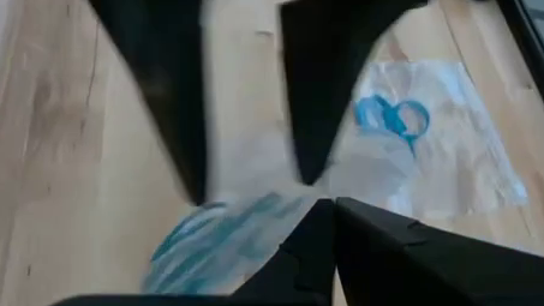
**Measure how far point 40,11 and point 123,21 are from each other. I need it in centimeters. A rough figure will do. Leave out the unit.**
25

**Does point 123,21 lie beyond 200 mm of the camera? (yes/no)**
No

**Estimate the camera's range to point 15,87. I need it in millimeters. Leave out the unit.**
267

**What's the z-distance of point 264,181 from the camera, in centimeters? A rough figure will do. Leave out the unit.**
29

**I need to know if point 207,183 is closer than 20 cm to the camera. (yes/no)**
Yes

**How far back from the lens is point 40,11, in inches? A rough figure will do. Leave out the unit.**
12

